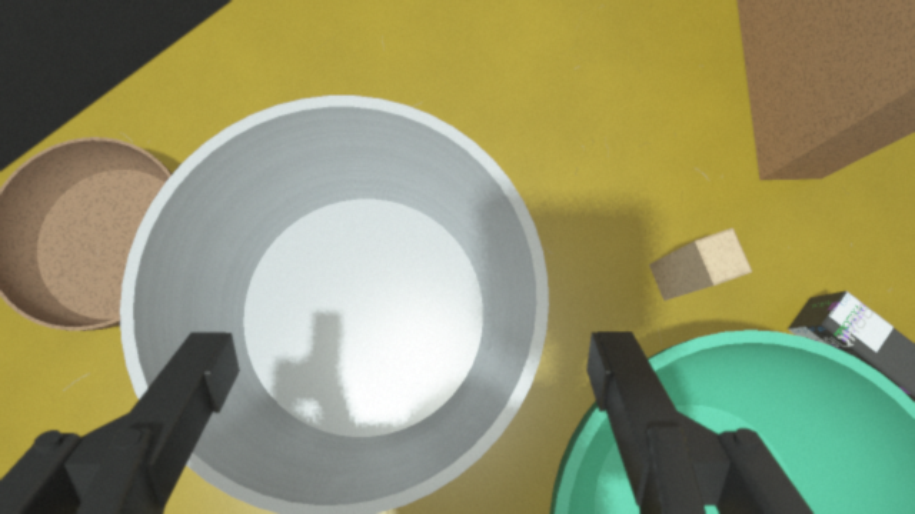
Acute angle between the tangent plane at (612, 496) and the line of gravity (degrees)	90
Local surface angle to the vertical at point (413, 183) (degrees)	12
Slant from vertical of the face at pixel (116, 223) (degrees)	90
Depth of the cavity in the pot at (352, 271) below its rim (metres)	0.068
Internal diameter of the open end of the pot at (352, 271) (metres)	0.126
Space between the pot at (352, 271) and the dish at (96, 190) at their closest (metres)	0.012
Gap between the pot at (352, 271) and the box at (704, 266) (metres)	0.061
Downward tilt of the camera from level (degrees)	79
